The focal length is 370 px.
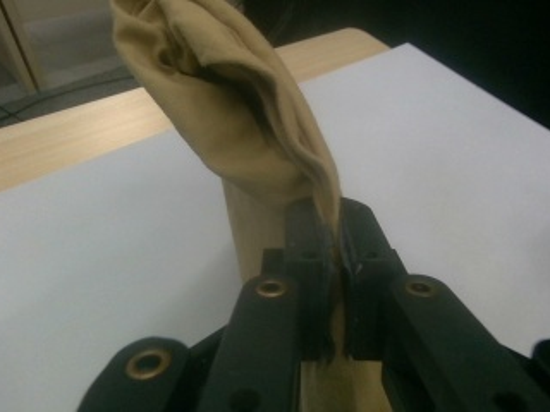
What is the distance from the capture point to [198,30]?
91mm

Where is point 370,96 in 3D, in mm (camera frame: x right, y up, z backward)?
(116, 133, -449)

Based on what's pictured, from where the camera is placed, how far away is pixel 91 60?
1.47 metres

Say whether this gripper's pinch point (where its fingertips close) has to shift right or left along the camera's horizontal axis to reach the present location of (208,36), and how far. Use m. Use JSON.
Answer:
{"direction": "left", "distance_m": 0.030}

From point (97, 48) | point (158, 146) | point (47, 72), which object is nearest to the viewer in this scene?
point (158, 146)

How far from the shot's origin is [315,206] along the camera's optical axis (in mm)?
99

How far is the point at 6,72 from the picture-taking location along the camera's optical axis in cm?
137.8

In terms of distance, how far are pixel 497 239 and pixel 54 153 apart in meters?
0.42

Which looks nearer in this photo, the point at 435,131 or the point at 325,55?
the point at 435,131

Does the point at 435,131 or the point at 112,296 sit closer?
the point at 112,296

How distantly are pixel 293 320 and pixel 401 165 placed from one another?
0.35 meters

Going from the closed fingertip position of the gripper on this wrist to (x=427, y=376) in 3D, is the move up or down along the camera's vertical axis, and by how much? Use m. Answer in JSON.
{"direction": "down", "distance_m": 0.018}

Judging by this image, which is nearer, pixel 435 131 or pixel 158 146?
pixel 158 146

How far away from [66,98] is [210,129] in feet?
4.92

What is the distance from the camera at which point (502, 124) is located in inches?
17.92

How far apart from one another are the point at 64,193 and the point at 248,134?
0.843 feet

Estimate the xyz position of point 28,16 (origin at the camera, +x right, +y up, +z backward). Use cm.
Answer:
(-77.1, 59.5, -119.0)

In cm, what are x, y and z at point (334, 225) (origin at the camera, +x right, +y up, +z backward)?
(1.5, -0.5, -9.6)

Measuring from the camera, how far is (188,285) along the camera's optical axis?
269 mm

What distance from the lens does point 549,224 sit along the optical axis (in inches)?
14.13

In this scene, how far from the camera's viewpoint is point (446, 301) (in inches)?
2.56

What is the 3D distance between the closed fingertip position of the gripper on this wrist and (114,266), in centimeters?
20.6

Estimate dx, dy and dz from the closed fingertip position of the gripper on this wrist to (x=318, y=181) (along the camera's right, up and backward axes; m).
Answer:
(-0.003, 0.014, 0.017)

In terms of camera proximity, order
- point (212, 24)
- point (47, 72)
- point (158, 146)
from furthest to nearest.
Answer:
1. point (47, 72)
2. point (158, 146)
3. point (212, 24)

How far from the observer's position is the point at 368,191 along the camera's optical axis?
0.35 m

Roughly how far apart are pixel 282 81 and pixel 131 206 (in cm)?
24.2

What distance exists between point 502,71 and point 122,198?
86.0 centimetres
